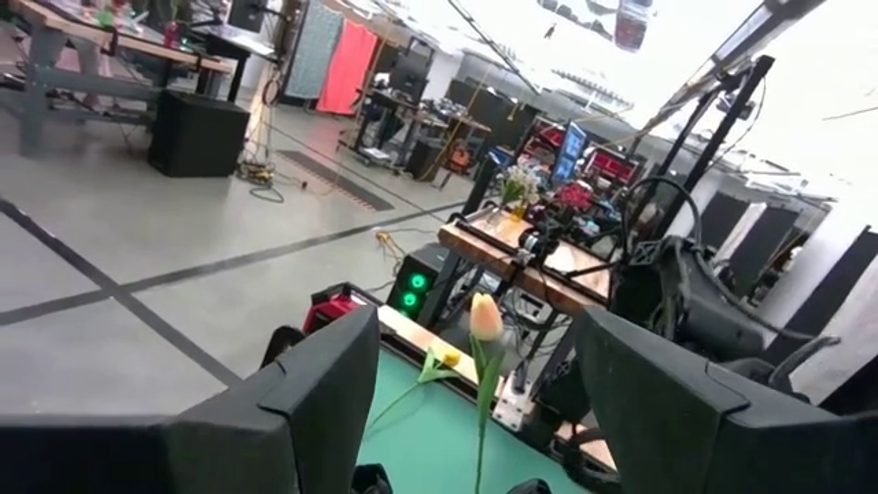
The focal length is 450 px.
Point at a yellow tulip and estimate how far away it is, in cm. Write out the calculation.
Pixel: (486, 321)
Edges: (486, 295), (486, 340)
Span in the image = 340 - 295 = 45 px
True span ≈ 4.3 cm
Distance = focal length × true span / span in the image = 450 × 4.3 / 45 = 43.0 cm
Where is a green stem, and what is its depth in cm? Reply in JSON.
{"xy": [416, 384], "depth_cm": 79.2}
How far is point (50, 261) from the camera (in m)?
1.925
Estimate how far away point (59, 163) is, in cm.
269.3
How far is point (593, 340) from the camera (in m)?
0.095
